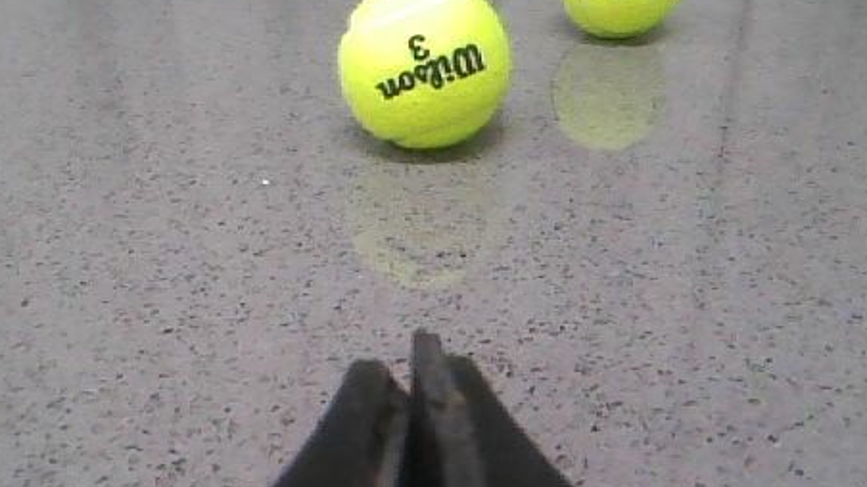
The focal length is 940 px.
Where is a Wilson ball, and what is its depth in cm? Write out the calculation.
Pixel: (426, 58)
Endpoints: (338, 61), (511, 61)
Apparent span = 511 − 338 = 173 px
Real span ≈ 6.8 cm
Distance = focal length × real span / apparent span = 940 × 6.8 / 173 = 36.9 cm
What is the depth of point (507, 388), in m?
0.246
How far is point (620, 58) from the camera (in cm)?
49.7
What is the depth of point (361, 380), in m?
0.112
